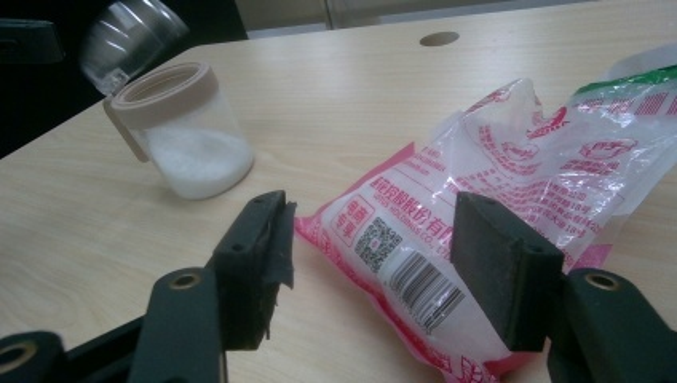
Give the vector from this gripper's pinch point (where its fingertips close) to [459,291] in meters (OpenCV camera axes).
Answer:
(0.038, 0.032, 0.021)

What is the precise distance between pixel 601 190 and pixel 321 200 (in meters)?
0.174

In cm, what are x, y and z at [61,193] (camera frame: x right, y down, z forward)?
(-30.1, 0.3, 37.6)

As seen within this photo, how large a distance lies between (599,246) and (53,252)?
38.5 cm

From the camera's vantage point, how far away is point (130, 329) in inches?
2.50

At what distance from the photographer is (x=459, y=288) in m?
0.133

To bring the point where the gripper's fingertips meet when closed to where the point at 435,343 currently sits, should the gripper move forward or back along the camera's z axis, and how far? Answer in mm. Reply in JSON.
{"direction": "forward", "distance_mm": 19}

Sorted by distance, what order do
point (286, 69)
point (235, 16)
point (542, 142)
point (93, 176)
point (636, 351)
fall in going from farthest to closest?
point (235, 16) → point (286, 69) → point (93, 176) → point (542, 142) → point (636, 351)

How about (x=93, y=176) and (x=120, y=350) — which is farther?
(x=93, y=176)

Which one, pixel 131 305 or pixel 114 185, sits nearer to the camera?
pixel 131 305

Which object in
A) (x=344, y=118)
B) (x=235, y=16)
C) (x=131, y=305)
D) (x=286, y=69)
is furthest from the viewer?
(x=235, y=16)

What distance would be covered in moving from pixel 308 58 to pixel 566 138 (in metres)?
0.403

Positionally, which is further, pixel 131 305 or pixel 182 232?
pixel 182 232

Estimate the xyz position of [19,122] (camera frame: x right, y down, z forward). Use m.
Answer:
(-0.770, -0.168, 0.836)

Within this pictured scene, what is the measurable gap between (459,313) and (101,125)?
56.0 centimetres

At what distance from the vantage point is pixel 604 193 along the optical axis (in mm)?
134

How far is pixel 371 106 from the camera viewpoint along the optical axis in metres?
0.357

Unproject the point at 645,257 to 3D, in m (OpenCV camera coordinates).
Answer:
(0.156, 0.034, 0.174)

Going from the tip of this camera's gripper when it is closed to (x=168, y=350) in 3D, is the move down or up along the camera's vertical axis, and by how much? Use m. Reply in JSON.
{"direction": "down", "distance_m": 0.017}

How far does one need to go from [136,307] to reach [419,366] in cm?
18.4

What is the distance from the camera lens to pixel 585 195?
0.137 meters

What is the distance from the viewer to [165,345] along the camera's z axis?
0.052m

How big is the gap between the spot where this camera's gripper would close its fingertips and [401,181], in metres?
0.068

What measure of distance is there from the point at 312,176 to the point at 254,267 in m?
0.222

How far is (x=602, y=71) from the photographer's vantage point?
1.011 feet

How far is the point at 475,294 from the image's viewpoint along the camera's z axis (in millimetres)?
85

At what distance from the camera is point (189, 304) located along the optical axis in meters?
0.060
